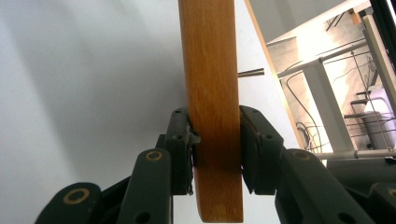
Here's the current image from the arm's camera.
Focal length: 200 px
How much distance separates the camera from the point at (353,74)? Approximately 340.7 cm.
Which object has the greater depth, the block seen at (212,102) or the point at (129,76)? The point at (129,76).
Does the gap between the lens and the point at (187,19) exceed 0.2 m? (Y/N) N.
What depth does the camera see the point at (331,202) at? Approximately 5.1 cm.
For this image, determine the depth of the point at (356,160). Approximately 153.0 cm.
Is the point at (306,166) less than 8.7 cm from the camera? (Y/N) Y.
